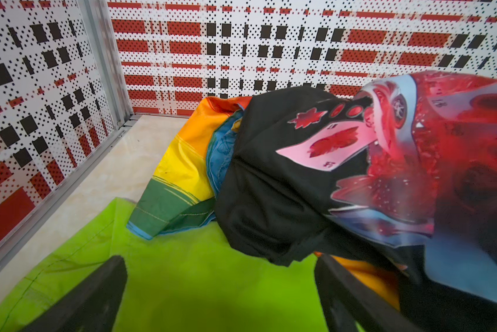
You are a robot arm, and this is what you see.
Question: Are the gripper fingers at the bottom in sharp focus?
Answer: No, they look blurry.

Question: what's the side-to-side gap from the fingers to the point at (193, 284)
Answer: Left: 2.1 cm

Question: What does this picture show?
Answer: A crumpled pile of colourful fabric items, including a black one with a shiny printed design, lies in front of patterned panels, with dark gripper fingers at the bottom edge.

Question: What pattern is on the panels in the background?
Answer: Red and black rectangles with small dots on white

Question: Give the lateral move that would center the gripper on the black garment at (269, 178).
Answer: Right: 4.1 cm

